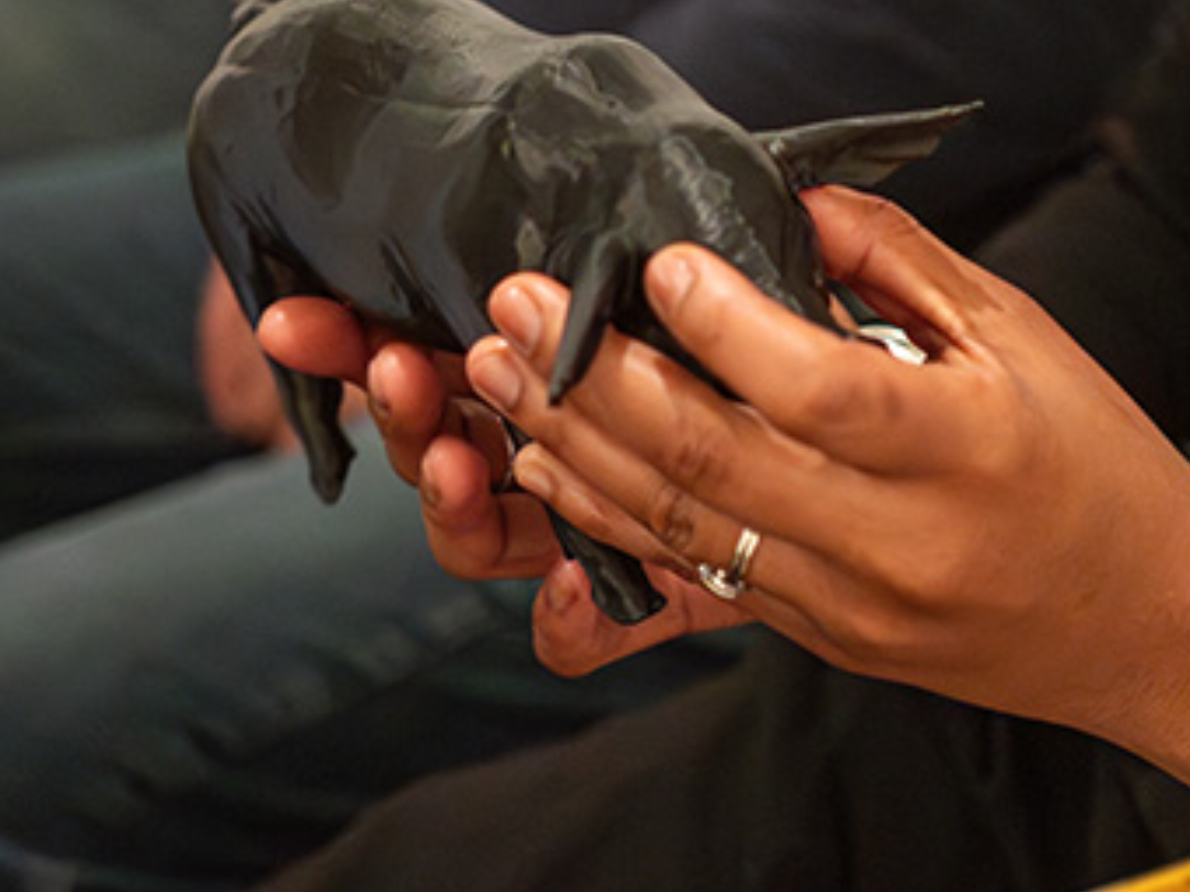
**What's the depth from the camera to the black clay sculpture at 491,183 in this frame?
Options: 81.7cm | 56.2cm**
56.2cm

